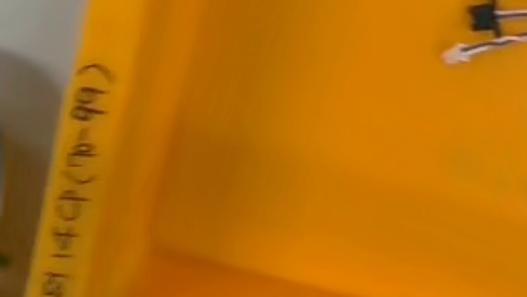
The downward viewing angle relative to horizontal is 71 degrees.
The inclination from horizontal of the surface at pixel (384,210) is 0 degrees.
